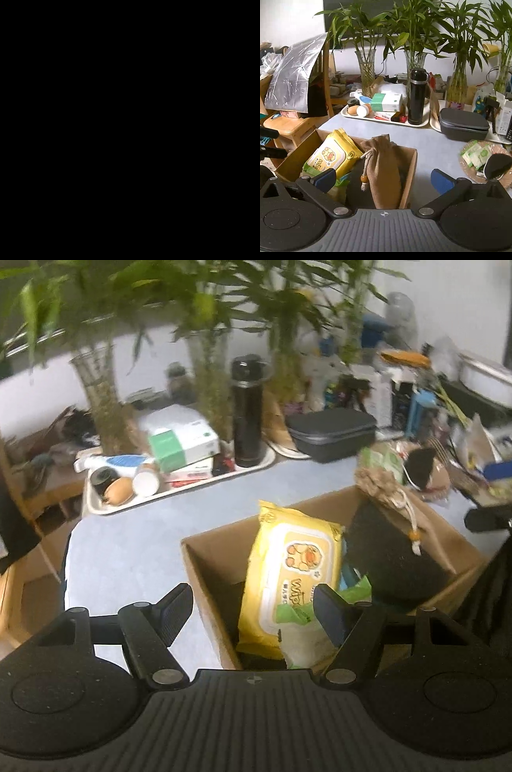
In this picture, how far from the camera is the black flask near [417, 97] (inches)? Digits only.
21.9

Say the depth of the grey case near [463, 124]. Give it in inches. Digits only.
18.8

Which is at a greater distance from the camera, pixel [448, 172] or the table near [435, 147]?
table near [435, 147]

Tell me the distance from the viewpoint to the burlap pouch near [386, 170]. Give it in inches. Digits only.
8.7

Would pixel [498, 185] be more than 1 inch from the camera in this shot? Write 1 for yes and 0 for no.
1

